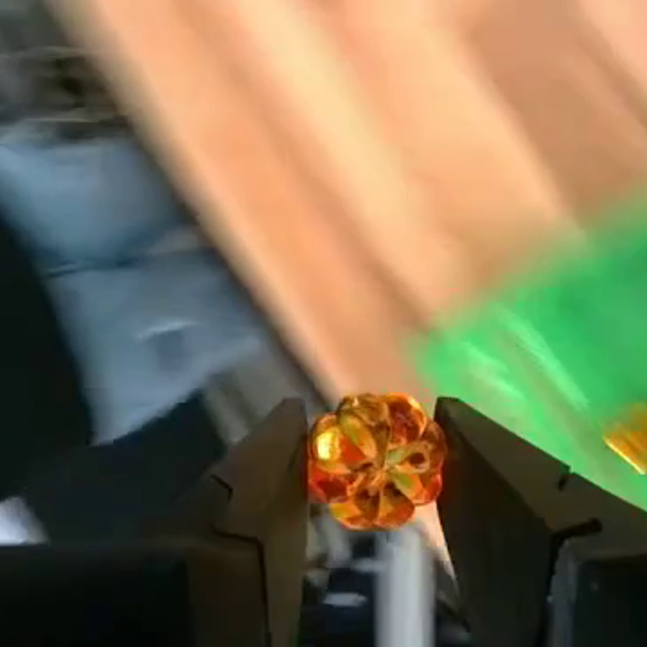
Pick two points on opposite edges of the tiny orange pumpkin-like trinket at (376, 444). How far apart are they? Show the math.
Actual size ~ 2.1 cm
Edge pixels: (376, 396), (376, 529)
Size in the image = 529 - 396 = 133 px
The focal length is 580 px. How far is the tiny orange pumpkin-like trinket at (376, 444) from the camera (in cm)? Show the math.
Depth = focal length * actual size / size in the image = 580 * 2.1 / 133 = 9.2 cm
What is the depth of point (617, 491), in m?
0.253
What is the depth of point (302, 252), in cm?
30.1
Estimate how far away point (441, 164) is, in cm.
24.1
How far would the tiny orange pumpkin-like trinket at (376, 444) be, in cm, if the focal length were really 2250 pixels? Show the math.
Depth = focal length * actual size / size in the image = 2250 * 2.1 / 133 = 35.5 cm
